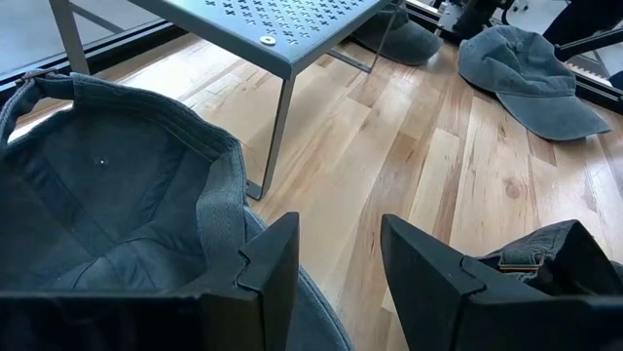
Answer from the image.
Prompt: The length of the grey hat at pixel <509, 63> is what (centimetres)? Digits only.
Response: 25

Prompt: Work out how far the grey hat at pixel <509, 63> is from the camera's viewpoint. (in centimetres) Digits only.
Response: 54

